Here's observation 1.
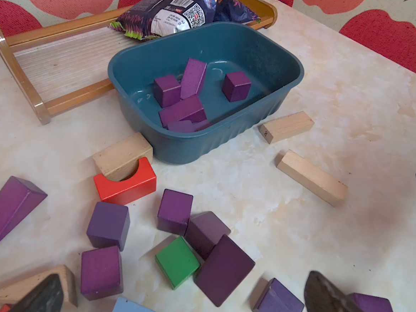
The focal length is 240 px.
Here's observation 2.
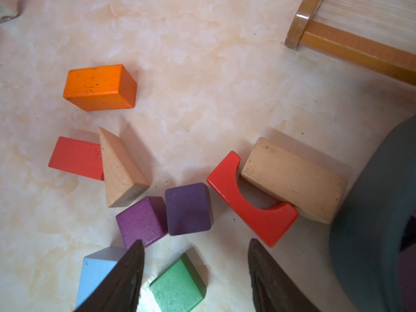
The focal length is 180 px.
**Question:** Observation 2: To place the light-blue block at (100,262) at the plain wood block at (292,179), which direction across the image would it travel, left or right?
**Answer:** right

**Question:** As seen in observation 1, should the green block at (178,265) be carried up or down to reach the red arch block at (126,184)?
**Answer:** up

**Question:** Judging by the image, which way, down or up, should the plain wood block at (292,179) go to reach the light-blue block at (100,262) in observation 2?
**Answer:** down

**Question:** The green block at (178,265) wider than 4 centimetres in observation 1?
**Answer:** No

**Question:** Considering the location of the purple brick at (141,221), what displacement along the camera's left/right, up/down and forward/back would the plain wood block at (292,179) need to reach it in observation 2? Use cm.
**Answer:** left by 10.3, then down by 3.0, then forward by 1.0

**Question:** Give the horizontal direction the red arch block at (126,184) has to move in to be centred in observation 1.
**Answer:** right

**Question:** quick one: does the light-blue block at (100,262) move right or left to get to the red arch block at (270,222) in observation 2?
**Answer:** right

